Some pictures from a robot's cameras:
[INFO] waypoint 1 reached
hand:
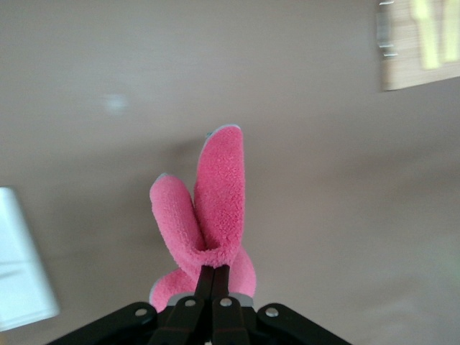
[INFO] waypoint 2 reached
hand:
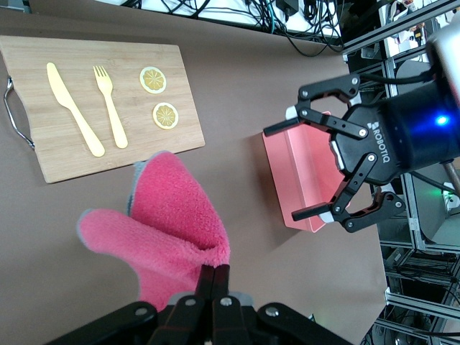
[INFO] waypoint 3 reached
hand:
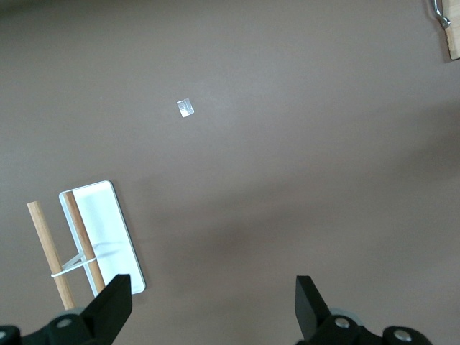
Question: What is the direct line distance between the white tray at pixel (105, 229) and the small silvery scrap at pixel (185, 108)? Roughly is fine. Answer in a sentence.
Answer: The Euclidean distance from the white tray at pixel (105, 229) to the small silvery scrap at pixel (185, 108) measures 29cm.

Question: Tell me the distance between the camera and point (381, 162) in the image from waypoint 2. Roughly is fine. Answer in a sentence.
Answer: From the lens, point (381, 162) in the image from waypoint 2 is about 29cm away.

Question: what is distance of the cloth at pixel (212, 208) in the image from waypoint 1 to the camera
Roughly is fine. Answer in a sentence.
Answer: The distance between the lens and the cloth at pixel (212, 208) in the image from waypoint 1 is 18cm.

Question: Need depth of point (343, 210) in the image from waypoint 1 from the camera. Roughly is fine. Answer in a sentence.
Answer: The image puts point (343, 210) in the image from waypoint 1 at a depth of 59cm.

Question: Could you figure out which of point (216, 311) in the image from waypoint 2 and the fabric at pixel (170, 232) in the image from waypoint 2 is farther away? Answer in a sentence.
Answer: Between point (216, 311) in the image from waypoint 2 and the fabric at pixel (170, 232) in the image from waypoint 2, the one lying at greater depth is the fabric at pixel (170, 232) in the image from waypoint 2.

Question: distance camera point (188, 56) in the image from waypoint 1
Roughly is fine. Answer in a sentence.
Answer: Judging by eye, point (188, 56) in the image from waypoint 1 is 44cm from the camera.

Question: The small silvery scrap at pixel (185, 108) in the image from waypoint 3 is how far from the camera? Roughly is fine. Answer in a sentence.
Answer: From the lens, the small silvery scrap at pixel (185, 108) in the image from waypoint 3 is about 53cm away.

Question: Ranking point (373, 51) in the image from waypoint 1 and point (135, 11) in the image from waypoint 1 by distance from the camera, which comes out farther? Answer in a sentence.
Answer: Depth comparison of point (373, 51) in the image from waypoint 1 and point (135, 11) in the image from waypoint 1: the farther is point (373, 51) in the image from waypoint 1.

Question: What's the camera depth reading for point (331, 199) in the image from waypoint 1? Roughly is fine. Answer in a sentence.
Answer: Measured from the camera, point (331, 199) in the image from waypoint 1 is 57cm away.

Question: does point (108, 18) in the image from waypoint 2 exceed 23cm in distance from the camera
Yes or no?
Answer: Yes.

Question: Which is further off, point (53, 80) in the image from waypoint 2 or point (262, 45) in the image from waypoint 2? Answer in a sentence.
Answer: In terms of distance to the camera, between point (53, 80) in the image from waypoint 2 and point (262, 45) in the image from waypoint 2 the larger belongs to point (262, 45) in the image from waypoint 2.

